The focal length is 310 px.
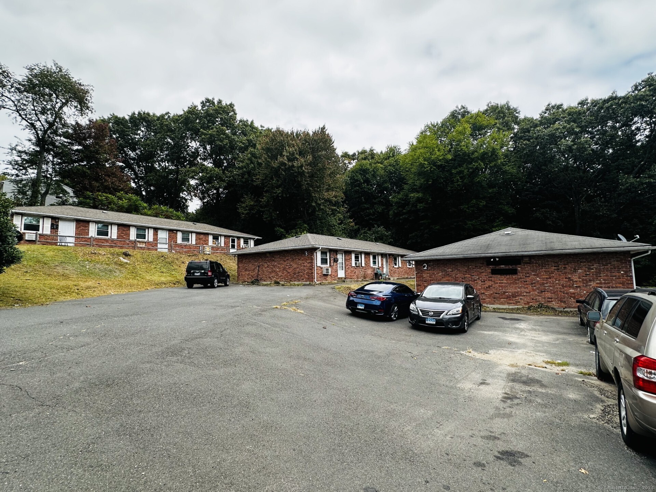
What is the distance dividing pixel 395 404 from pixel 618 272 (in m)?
15.9

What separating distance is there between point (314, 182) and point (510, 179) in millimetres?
21620

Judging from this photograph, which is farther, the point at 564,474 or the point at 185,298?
the point at 185,298

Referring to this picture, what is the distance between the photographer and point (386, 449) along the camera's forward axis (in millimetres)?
3111

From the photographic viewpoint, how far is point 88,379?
4.38 m

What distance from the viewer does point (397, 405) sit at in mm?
4188

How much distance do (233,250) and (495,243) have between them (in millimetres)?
27562

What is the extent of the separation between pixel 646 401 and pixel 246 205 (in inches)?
1560

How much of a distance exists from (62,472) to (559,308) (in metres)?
18.3

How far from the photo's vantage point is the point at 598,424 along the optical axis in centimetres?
386

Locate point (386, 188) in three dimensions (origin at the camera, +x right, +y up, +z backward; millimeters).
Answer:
(8646, 8494, -45812)

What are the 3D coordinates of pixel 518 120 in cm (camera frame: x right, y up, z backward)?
(2472, 1630, -4006)

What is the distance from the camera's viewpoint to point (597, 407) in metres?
4.36

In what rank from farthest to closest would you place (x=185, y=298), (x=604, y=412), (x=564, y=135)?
(x=564, y=135) > (x=185, y=298) > (x=604, y=412)

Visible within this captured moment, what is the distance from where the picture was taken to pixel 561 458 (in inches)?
122

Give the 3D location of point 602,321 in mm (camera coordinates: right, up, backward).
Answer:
(4717, -1299, -5297)

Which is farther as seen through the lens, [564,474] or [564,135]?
[564,135]

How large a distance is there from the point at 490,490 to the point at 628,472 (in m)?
1.50

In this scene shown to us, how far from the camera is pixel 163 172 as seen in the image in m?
45.6

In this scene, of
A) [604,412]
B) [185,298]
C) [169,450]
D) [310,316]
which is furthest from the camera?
[185,298]

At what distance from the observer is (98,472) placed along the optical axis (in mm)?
2580

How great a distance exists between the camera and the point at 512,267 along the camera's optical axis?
15977 mm
